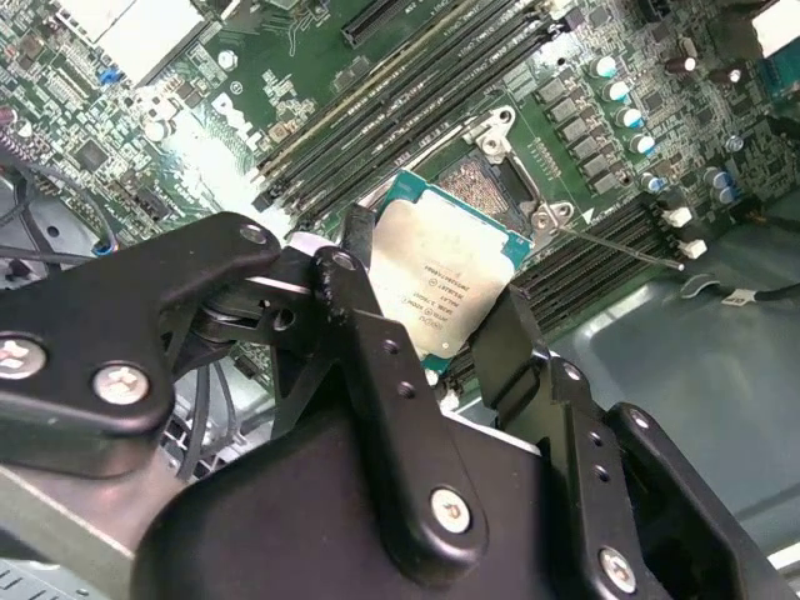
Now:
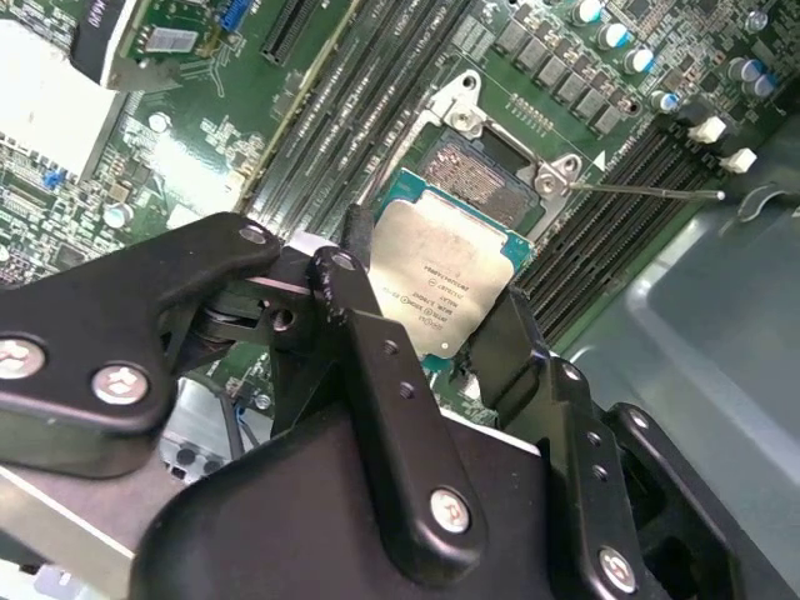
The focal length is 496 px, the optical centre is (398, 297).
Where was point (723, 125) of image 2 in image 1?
[689, 216]
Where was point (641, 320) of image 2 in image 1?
[582, 359]
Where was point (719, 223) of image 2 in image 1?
[664, 294]
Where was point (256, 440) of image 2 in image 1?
[209, 377]
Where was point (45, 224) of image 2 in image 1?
[80, 115]
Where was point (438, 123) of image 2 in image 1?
[469, 141]
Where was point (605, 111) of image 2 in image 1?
[605, 176]
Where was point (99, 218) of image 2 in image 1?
[136, 126]
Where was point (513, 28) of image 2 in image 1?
[555, 84]
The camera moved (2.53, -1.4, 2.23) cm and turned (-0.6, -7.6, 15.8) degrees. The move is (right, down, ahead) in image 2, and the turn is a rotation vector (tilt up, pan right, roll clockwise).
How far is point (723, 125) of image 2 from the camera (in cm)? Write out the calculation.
Match in image 1: (689, 216)
Lens distortion: small
Corrected for the turn = (689, 216) rotated by (0.6, 7.6, -15.8) degrees = (747, 110)
Parallax in x = 747 − 723 = 24 px
Pixels from centre = 747 − 398 = 349 px
Depth = (focal length × move right − pixels from centre × move ahead) / parallax = (496 × 2.53 − 349 × 2.23) / 24 = (1254.88 − 778.27) / 24 = 476.61 / 24 = 19.9 cm
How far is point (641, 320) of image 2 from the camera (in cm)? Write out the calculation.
Match in image 1: (582, 359)
Lens distortion: small
Corrected for the turn = (582, 359) rotated by (0.6, 7.6, -15.8) degrees = (670, 292)
Parallax in x = 670 − 641 = 29 px
Pixels from centre = 670 − 398 = 272 px
Depth = (focal length × move right − pixels from centre × move ahead) / parallax = (496 × 2.53 − 272 × 2.23) / 29 = (1254.88 − 606.56) / 29 = 648.32 / 29 = 22.4 cm
